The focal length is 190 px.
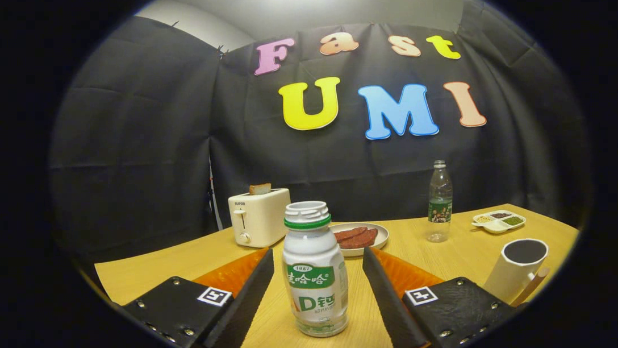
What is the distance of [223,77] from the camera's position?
94.9 centimetres

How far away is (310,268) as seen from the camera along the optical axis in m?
0.123

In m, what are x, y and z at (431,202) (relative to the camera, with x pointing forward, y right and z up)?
(0.354, 0.279, -0.073)

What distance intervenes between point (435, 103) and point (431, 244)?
2.429 feet

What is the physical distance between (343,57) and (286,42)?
43.3 cm

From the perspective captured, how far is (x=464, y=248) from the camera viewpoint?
10.51 inches

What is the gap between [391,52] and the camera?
0.739m

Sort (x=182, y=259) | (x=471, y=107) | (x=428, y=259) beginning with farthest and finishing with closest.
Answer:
(x=471, y=107)
(x=182, y=259)
(x=428, y=259)

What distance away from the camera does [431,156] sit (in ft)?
2.243

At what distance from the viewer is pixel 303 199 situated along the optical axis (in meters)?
0.841

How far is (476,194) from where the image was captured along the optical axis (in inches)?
23.70

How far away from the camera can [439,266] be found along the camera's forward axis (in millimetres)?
238

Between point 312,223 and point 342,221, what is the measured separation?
0.701 meters

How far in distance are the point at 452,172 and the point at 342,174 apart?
0.511m

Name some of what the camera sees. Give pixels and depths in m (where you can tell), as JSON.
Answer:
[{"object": "cup", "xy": [517, 269]}, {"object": "tabletop", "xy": [442, 256], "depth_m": 0.272}, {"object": "bottle", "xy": [315, 270], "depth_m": 0.123}]

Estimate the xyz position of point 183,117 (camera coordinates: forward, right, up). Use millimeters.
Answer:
(784, -671, 344)

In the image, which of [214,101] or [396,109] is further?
[214,101]

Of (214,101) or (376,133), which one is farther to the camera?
(214,101)
